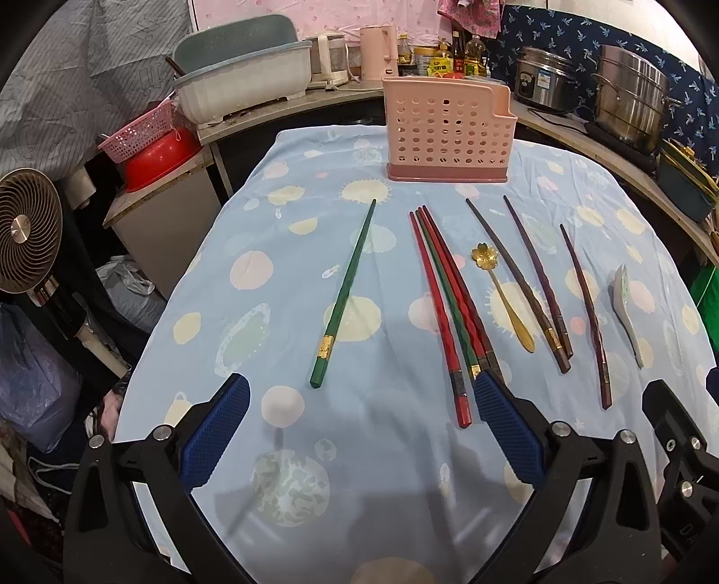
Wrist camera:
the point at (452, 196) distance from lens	0.327 m
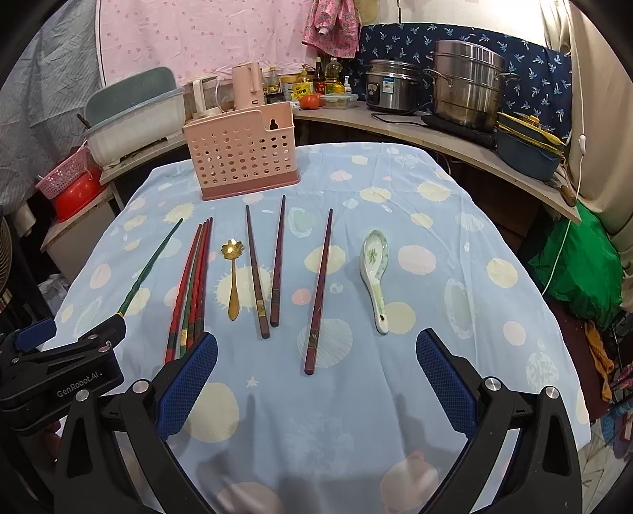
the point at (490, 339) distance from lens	0.178 m
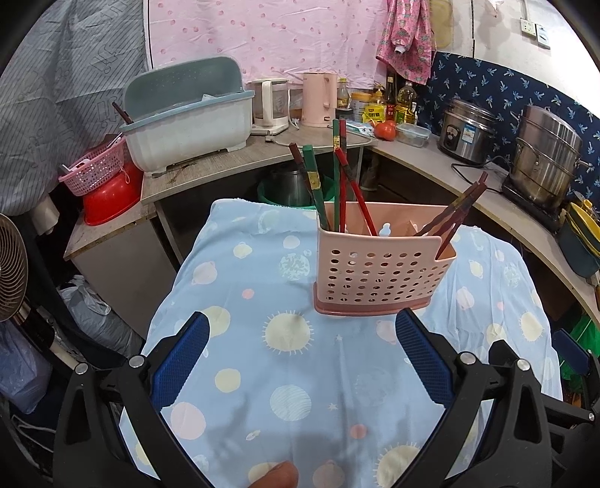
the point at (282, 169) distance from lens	0.842 m
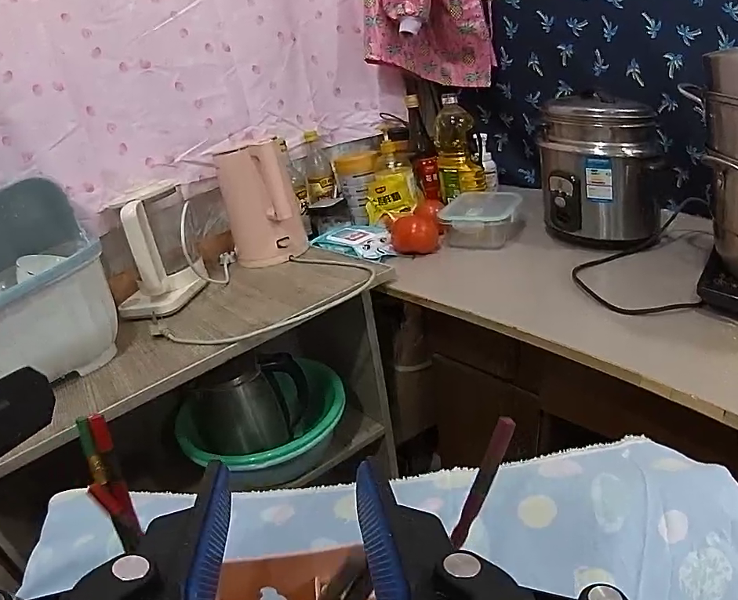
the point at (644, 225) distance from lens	0.787 m
